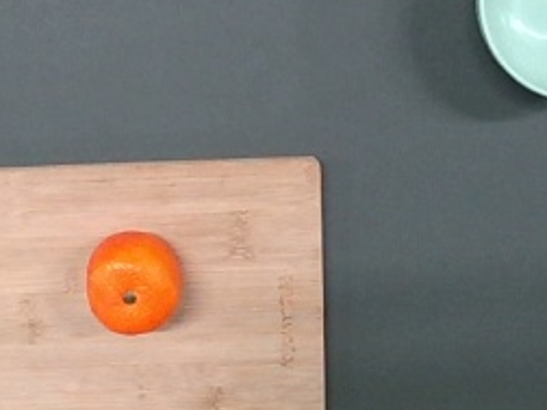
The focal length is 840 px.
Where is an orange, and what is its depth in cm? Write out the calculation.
Location: (135, 267)
Edge pixels: (134, 231), (134, 332)
Size in pixels = 332 - 231 = 101 px
Real size ≈ 6.9 cm
Distance = focal length × real size / size in pixels = 840 × 6.9 / 101 = 57.4 cm
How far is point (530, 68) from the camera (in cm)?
57.6
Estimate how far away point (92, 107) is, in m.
0.609
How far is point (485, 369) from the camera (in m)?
0.625
